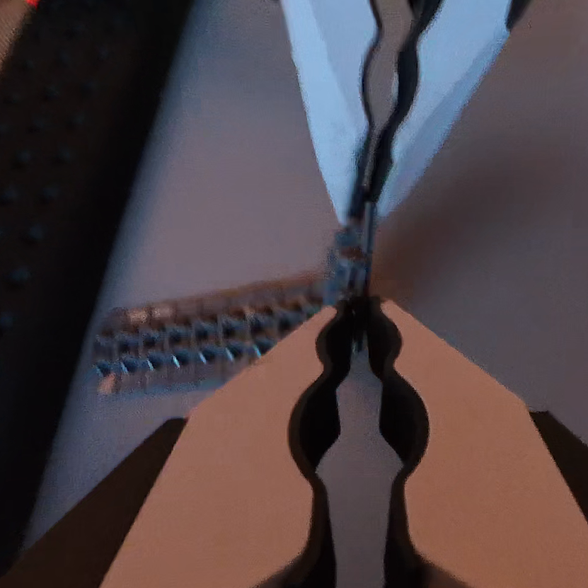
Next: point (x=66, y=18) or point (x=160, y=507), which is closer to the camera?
point (x=160, y=507)
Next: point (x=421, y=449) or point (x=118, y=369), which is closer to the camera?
point (x=421, y=449)
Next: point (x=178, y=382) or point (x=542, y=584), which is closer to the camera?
point (x=542, y=584)
